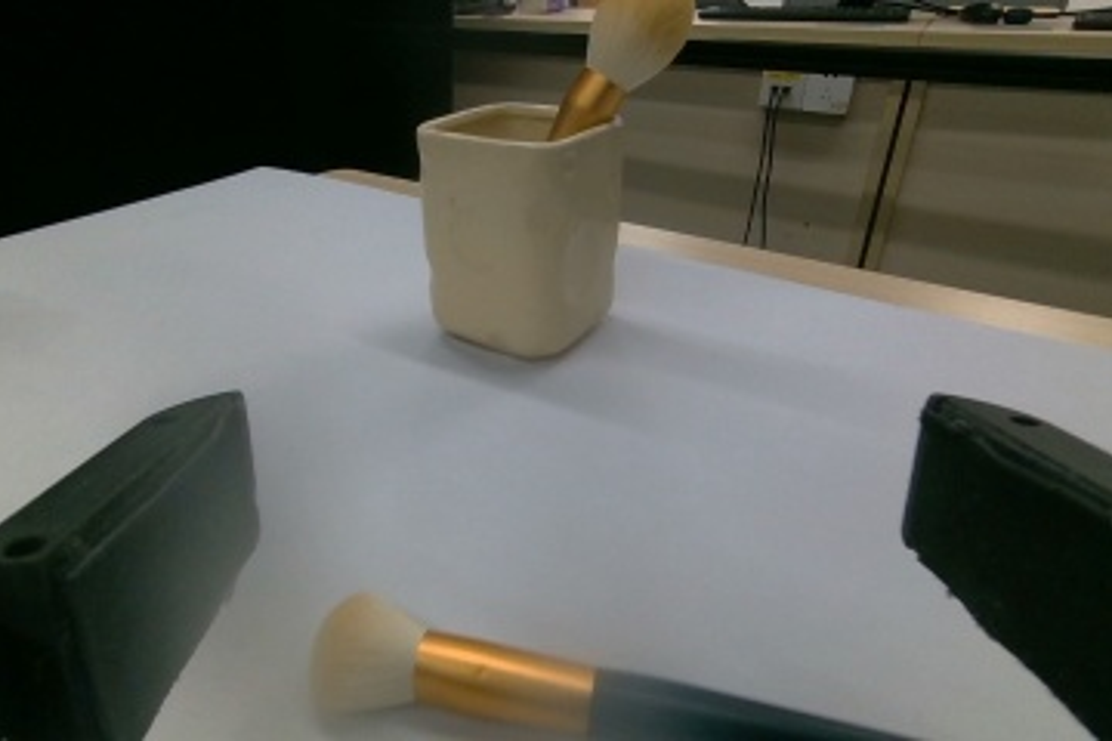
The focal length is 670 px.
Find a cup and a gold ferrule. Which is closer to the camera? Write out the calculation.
Cup: pixel (520, 192), depth ≈ 29.0 cm
Gold ferrule: pixel (483, 680), depth ≈ 17.2 cm
Compare the depths: 17.2 < 29.0
Answer: gold ferrule
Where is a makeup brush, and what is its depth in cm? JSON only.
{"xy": [384, 665], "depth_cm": 17.2}
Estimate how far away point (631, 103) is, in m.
1.516
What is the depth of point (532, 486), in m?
0.259
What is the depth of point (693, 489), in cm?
25.5
